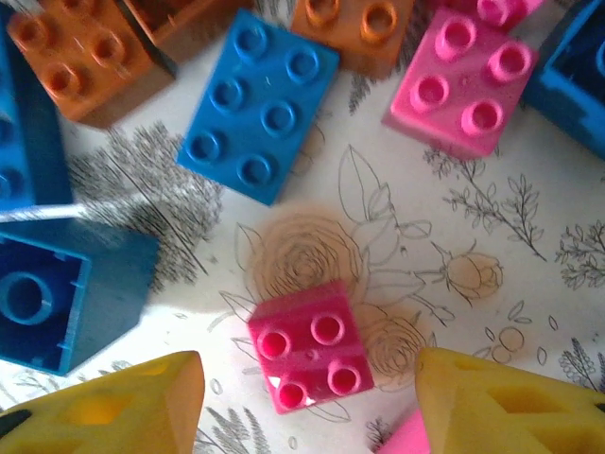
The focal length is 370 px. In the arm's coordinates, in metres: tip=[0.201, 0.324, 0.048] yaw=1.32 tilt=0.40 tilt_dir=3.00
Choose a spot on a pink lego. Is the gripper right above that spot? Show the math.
Pink lego: at (303, 331)
Where the gripper would land: (311, 346)
Offset right in the picture ~ -0.002 m
Offset up in the picture ~ 0.005 m
Picture right, in the arm's axes = (cos(yaw), sin(yaw)) = (cos(1.32), sin(1.32)) = (0.248, 0.969)
Picture up, in the arm's axes = (-sin(yaw), cos(yaw)) = (-0.969, 0.248)
Move = offset right * picture right + offset up * picture up = -0.002 * (0.248, 0.969) + 0.005 * (-0.969, 0.248) = (-0.005, -0.001) m
New position = tip + move = (0.201, 0.324) + (-0.005, -0.001) = (0.196, 0.323) m
Length of the move = sqrt((-0.005)**2 + (-0.001)**2) = 0.005 m
Lined up (within 0.02 m)? 0.005 < 0.02, so yes
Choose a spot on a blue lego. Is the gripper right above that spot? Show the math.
Blue lego: at (91, 274)
Where the gripper would land: (311, 346)
Offset right in the picture ~ -0.053 m
Offset up in the picture ~ 0.025 m
Picture right, in the arm's axes = (cos(yaw), sin(yaw)) = (cos(1.32), sin(1.32)) = (0.248, 0.969)
Picture up, in the arm's axes = (-sin(yaw), cos(yaw)) = (-0.969, 0.248)
Move = offset right * picture right + offset up * picture up = -0.053 * (0.248, 0.969) + 0.025 * (-0.969, 0.248) = (-0.037, -0.045) m
New position = tip + move = (0.201, 0.324) + (-0.037, -0.045) = (0.164, 0.279) m
Length of the move = sqrt((-0.037)**2 + (-0.045)**2) = 0.058 m
Lined up (within 0.02 m)? 0.058 >= 0.02, so no
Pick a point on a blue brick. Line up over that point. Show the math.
Blue brick: at (269, 82)
Where the gripper would land: (311, 346)
Offset right in the picture ~ -0.010 m
Offset up in the picture ~ 0.076 m
Picture right, in the arm's axes = (cos(yaw), sin(yaw)) = (cos(1.32), sin(1.32)) = (0.248, 0.969)
Picture up, in the arm's axes = (-sin(yaw), cos(yaw)) = (-0.969, 0.248)
Move = offset right * picture right + offset up * picture up = -0.010 * (0.248, 0.969) + 0.076 * (-0.969, 0.248) = (-0.076, 0.009) m
New position = tip + move = (0.201, 0.324) + (-0.076, 0.009) = (0.125, 0.333) m
Length of the move = sqrt((-0.076)**2 + 0.009**2) = 0.077 m
Lined up before moving (within 0.02 m)? 0.077 >= 0.02, so no
